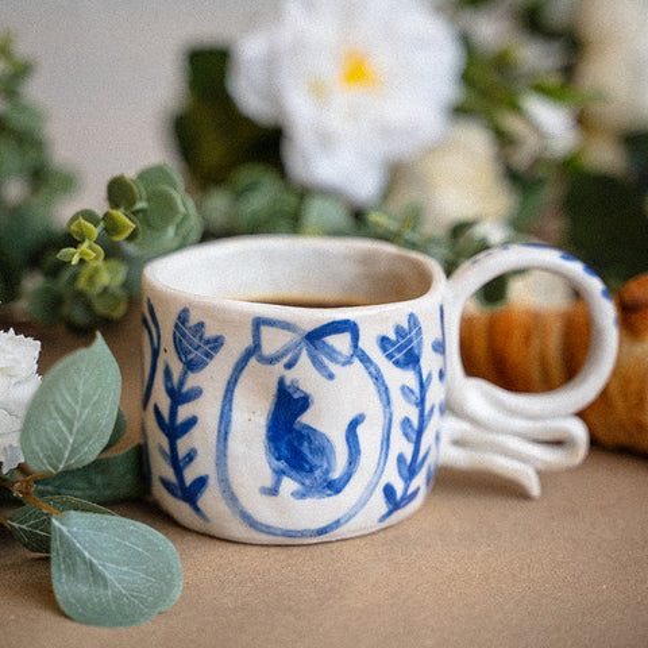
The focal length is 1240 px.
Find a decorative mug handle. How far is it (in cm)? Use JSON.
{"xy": [521, 415], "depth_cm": 38.1}
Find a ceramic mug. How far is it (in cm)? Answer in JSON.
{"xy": [338, 385], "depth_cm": 33.3}
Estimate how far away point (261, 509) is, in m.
0.341
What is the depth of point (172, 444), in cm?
34.7
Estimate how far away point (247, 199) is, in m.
0.468
